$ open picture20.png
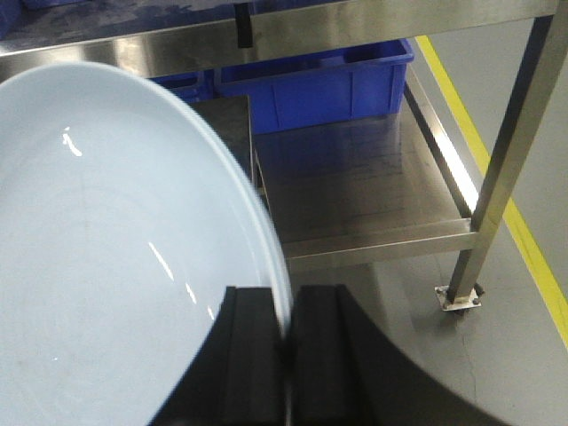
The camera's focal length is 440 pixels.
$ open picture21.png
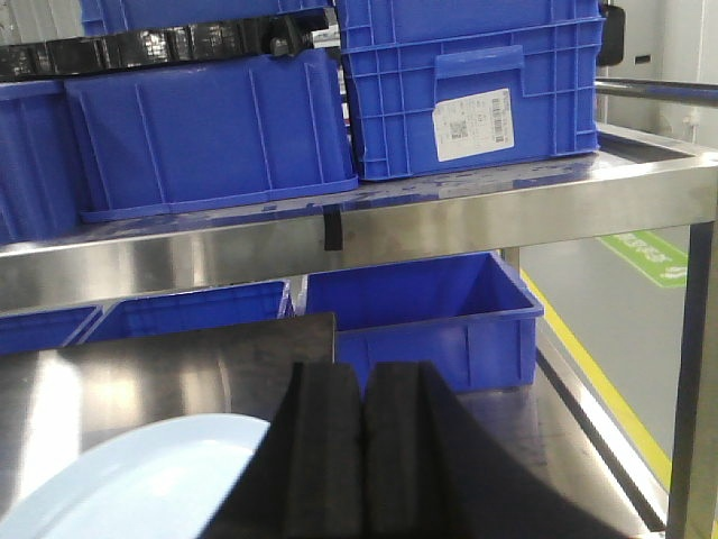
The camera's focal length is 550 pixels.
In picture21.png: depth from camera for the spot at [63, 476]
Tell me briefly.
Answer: The spot at [63, 476] is at a depth of 13.3 in.
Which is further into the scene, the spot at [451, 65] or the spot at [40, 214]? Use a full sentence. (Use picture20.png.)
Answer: Given the spot at [451, 65] and the spot at [40, 214], the farther one from the lens is the spot at [451, 65].
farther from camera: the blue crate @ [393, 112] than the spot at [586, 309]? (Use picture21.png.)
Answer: No
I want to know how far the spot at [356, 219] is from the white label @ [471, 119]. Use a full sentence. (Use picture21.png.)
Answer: A straight line from the spot at [356, 219] to the white label @ [471, 119] would be 10.1 in long.
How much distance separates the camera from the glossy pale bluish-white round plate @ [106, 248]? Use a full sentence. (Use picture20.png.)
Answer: The glossy pale bluish-white round plate @ [106, 248] lies at roughly 6.5 in from the camera.
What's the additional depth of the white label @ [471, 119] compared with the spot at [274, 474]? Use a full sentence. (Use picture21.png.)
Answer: Relative to the camera, the white label @ [471, 119] is deeper than the spot at [274, 474] by 24.6 in.
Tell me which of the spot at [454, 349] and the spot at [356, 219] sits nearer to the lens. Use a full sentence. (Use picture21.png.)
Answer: In the depth comparison of the spot at [454, 349] and the spot at [356, 219], the closer one is the spot at [356, 219].
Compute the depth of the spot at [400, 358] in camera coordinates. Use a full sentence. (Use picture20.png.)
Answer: The distance from the camera to the spot at [400, 358] is 3.2 in.
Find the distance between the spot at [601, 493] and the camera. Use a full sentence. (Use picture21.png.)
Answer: The spot at [601, 493] lies at roughly 32.9 in from the camera.
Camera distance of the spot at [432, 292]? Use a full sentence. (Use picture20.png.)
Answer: Along the camera's viewing axis, the spot at [432, 292] is 47.9 in out.
